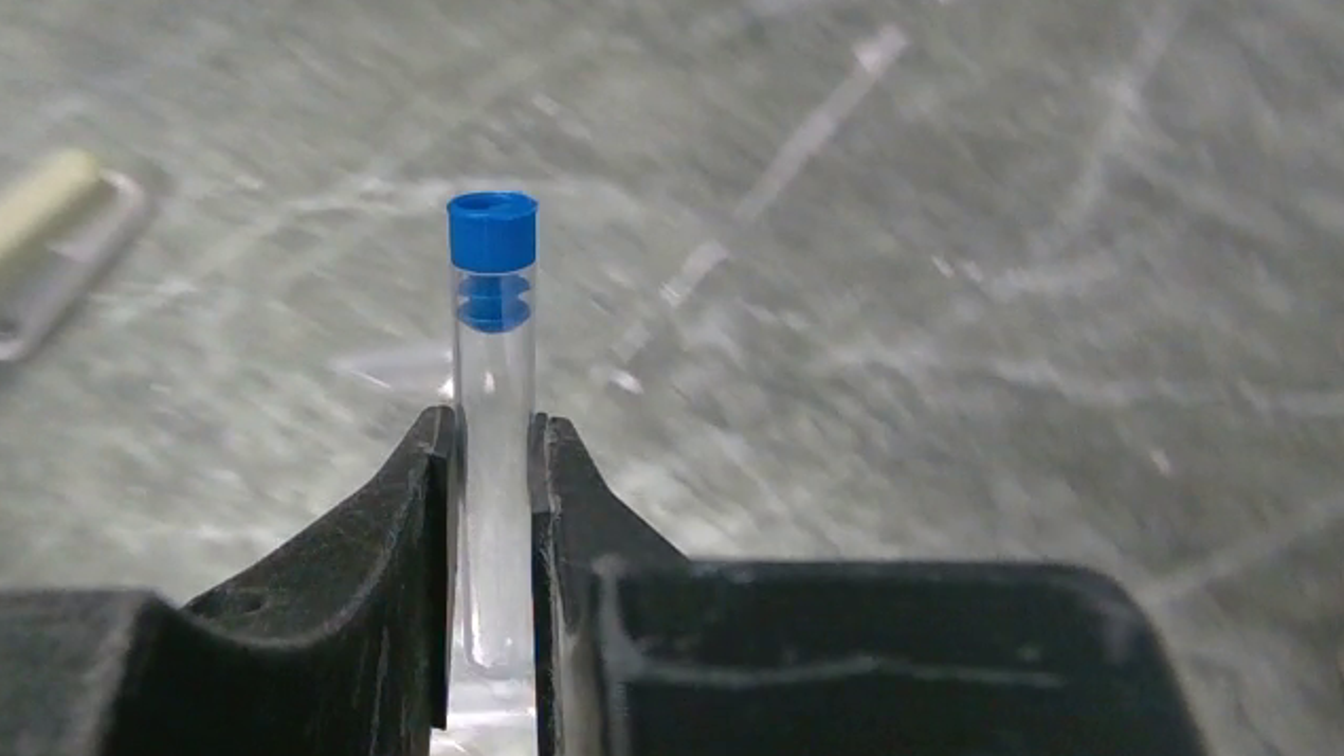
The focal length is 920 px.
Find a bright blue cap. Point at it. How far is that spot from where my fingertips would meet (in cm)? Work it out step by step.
Where the fingertips would meet: at (503, 437), depth ~ 14.9 cm
Bright blue cap: at (487, 214), depth ~ 13.2 cm
Forward = object depth - fingertip depth = 13.2 - 14.9 = -1.7 cm
Right of the fingertips ~ -0.2 cm
Down from the fingertips ~ -3.4 cm
Distance = sqrt(forward**2 + right**2 + down**2) = sqrt((-1.7)**2 + (-0.2)**2 + (-3.4)**2) = 3.8 cm
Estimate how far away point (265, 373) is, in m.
0.40
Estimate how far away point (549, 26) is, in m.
0.41
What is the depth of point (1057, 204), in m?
0.33
